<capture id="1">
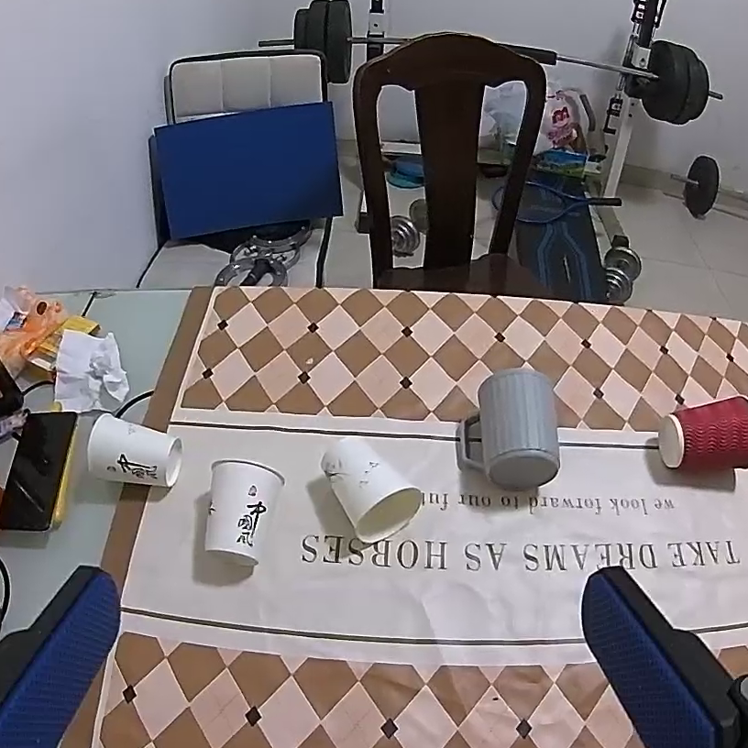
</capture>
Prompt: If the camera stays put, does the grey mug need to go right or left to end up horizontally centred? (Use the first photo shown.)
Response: left

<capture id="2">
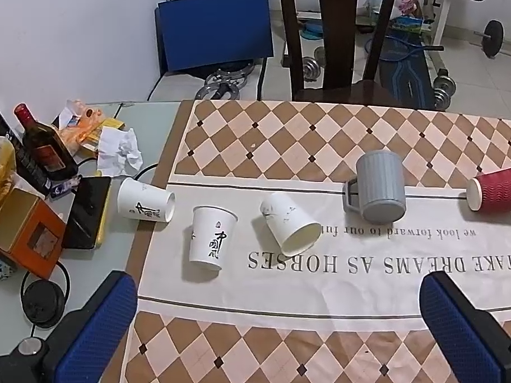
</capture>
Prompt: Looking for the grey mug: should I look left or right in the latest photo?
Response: right

